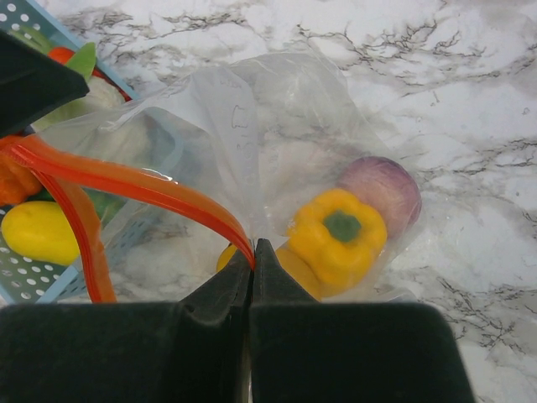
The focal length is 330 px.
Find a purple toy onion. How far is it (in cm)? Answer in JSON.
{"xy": [377, 180], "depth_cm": 27.7}
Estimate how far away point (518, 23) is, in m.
0.34
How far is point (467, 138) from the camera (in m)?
0.33
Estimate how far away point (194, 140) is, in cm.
37.0
